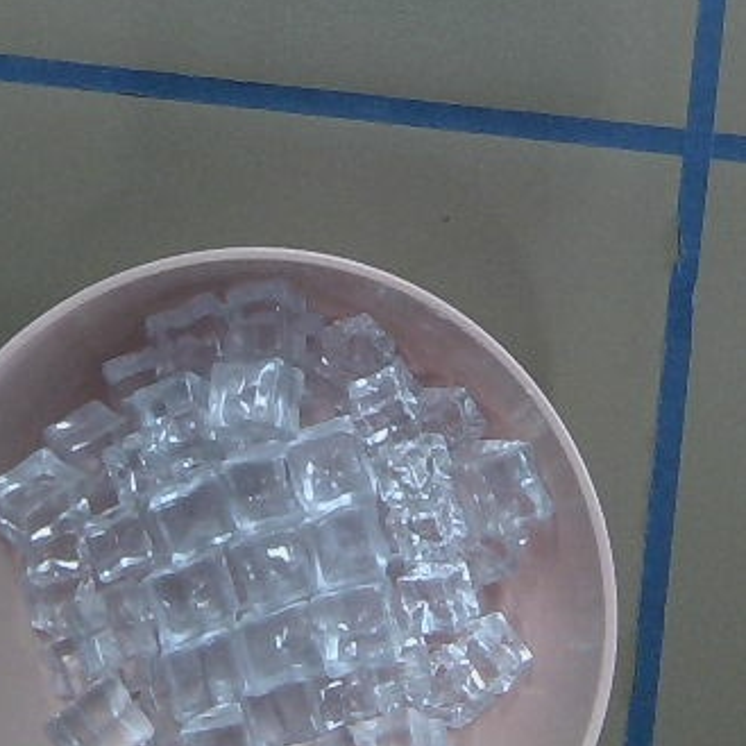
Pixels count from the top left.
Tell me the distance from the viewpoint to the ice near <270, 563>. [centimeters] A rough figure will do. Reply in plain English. The ice near <270, 563> appears at a camera distance of 33 centimeters.
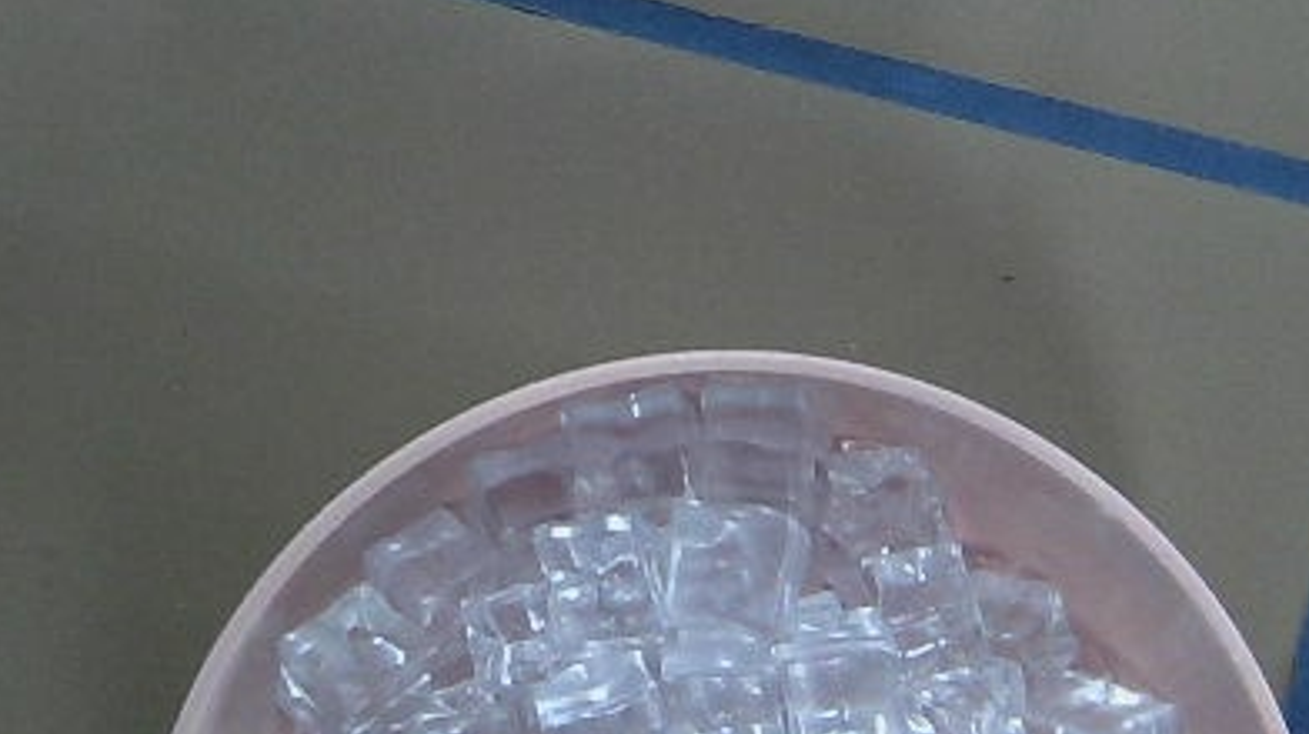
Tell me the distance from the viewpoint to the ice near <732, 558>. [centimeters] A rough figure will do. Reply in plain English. The ice near <732, 558> appears at a camera distance of 30 centimeters.
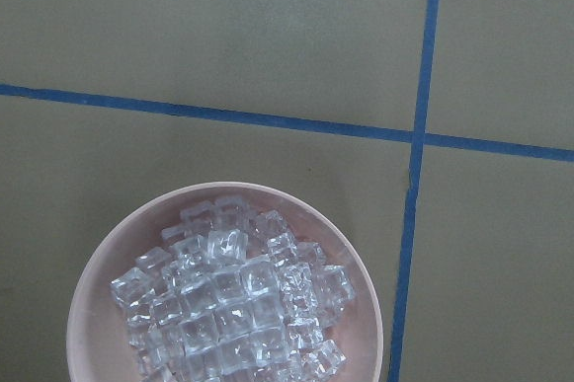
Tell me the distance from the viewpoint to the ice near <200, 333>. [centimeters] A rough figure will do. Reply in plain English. The ice near <200, 333> appears at a camera distance of 33 centimeters.
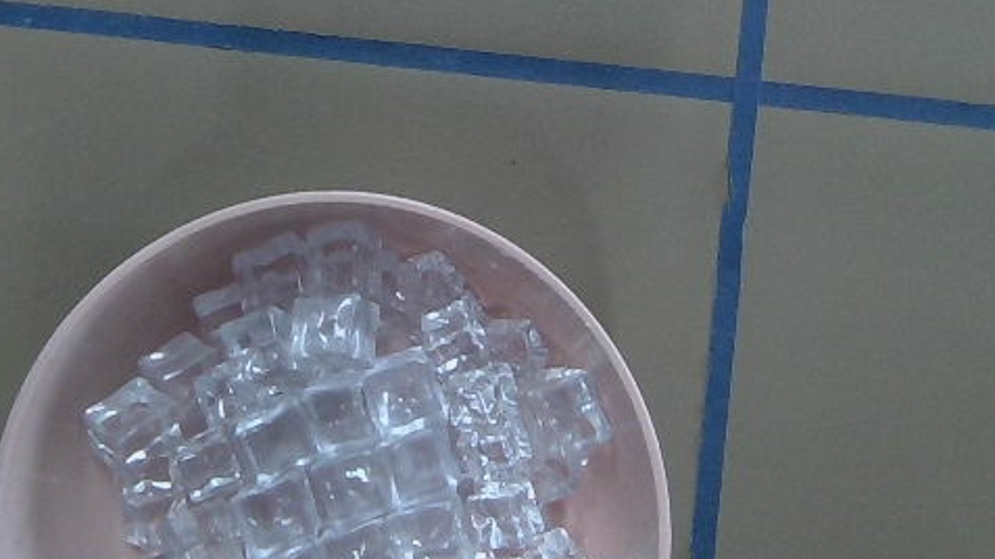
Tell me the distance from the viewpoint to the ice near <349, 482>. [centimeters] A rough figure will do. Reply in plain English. The ice near <349, 482> appears at a camera distance of 32 centimeters.
